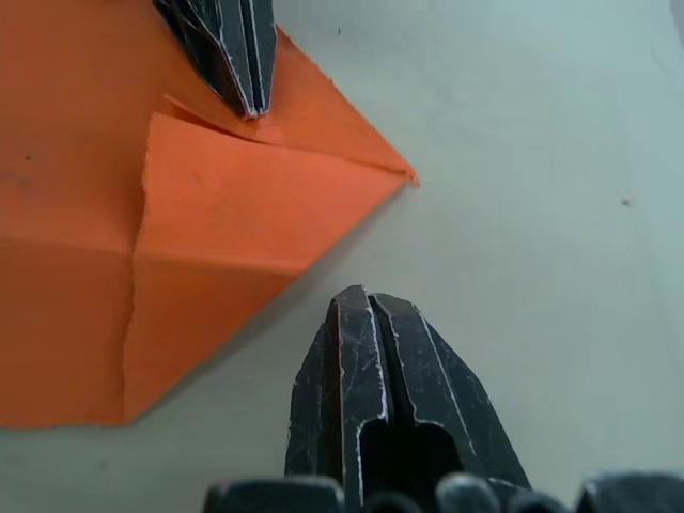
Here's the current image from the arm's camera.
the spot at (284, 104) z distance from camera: 12.3 cm
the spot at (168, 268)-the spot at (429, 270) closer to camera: The spot at (168, 268)
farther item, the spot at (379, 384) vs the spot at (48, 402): The spot at (48, 402)
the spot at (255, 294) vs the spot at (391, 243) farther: The spot at (391, 243)
